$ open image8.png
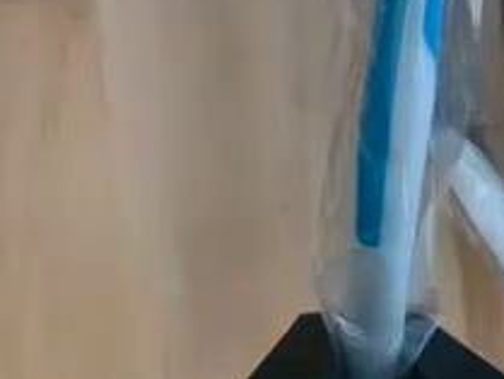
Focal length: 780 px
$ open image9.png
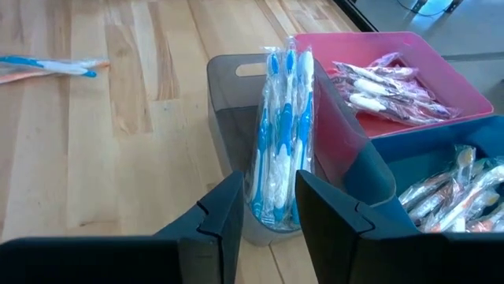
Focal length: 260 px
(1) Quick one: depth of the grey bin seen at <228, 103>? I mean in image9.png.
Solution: 0.338 m.
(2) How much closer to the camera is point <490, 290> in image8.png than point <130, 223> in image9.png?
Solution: 0.033 m.
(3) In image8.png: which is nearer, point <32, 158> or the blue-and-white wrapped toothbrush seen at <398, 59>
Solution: The blue-and-white wrapped toothbrush seen at <398, 59>.
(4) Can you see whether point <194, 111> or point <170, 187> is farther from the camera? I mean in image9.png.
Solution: Point <194, 111>.
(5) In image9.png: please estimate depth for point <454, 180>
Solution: 0.321 m.
